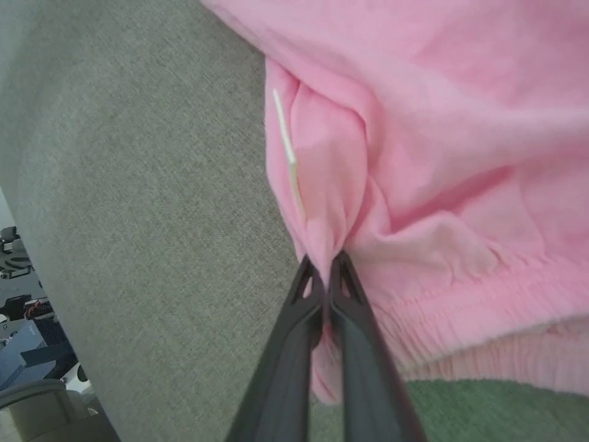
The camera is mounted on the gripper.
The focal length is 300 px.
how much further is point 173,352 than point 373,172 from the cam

0.044 metres

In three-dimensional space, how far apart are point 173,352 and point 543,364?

0.155 metres

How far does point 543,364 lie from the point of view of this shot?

0.090 metres

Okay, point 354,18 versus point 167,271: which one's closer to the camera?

point 354,18

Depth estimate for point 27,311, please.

0.488 metres

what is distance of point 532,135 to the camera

0.089 metres

